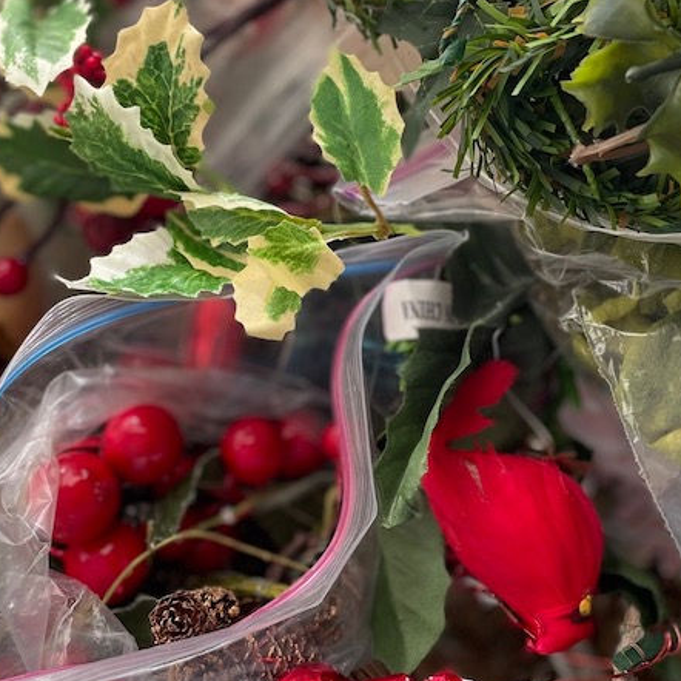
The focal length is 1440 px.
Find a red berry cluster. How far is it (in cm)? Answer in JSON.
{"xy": [147, 476], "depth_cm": 35.2}
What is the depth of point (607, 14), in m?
0.257
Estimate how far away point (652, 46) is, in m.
0.263
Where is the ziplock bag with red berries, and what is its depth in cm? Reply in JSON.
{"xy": [153, 530], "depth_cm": 34.9}
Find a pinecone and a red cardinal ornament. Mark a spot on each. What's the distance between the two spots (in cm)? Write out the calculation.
Pinecone: at (248, 667), depth ≈ 31.0 cm
Red cardinal ornament: at (515, 518), depth ≈ 31.6 cm
Offset across the image ≈ 6.6 cm
Depth offset = 31.6 - 31.0 = 0.6 cm
Straight-line distance = sqrt(offset across the image^2 + depth offset^2) = sqrt(6.6^2 + 0.6^2) = 6.6 cm
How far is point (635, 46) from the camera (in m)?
0.263
